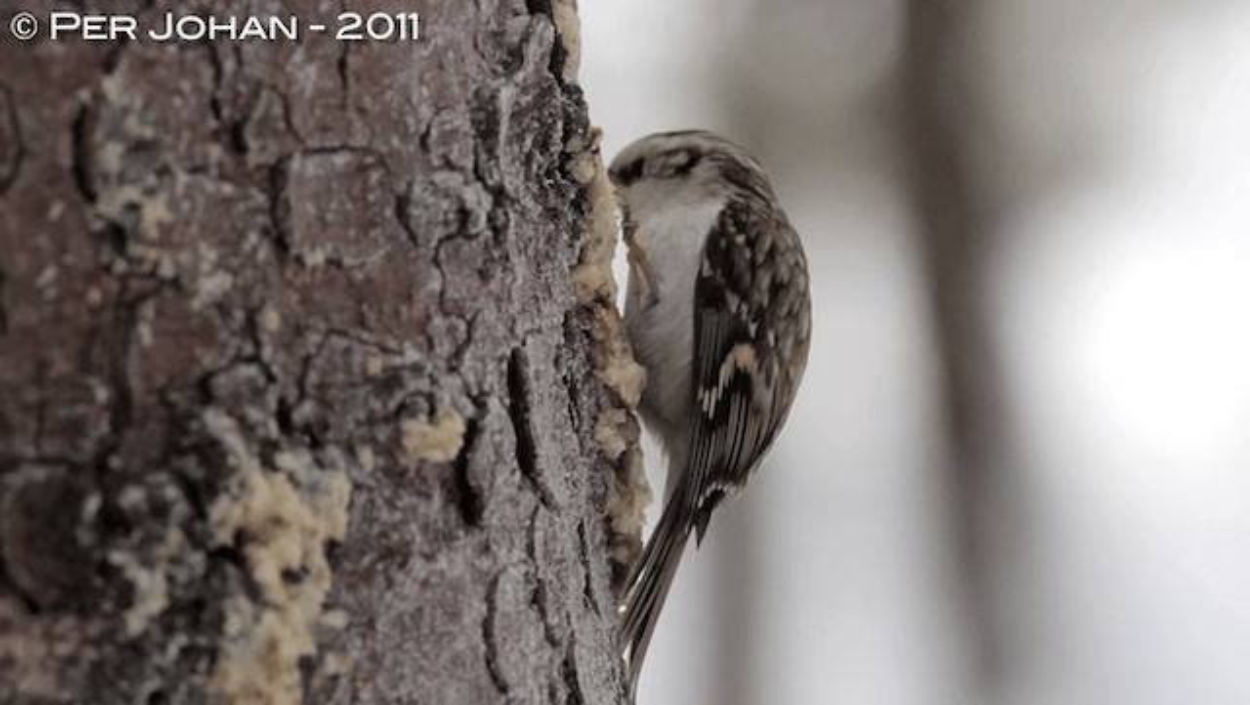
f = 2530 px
what depth is the bird at
Options: 51 cm | 237 cm | 110 cm | 23 cm
Answer:
51 cm
what depth is the spot at (504, 520) at
Options: 35 cm | 61 cm
Answer:
35 cm
what depth is the spot at (57, 79) at
Options: 32 cm | 58 cm
Answer:
32 cm
what depth is the spot at (981, 116) at
Options: 105 cm | 61 cm
Answer:
61 cm
